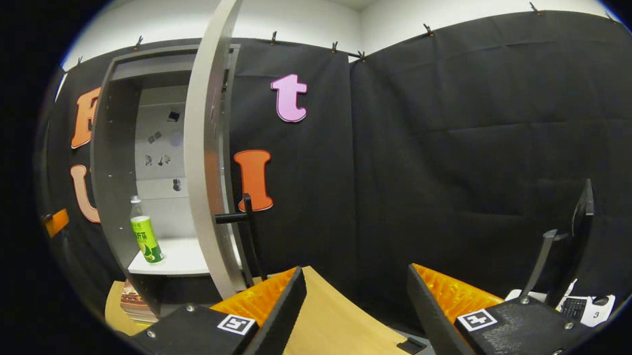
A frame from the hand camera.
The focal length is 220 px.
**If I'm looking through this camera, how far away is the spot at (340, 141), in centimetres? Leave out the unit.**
63.5

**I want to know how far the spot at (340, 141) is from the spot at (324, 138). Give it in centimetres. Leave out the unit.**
5.3

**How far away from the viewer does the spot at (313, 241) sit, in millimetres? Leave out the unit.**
609

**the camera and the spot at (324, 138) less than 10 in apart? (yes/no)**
No

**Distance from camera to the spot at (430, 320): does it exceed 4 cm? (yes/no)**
Yes

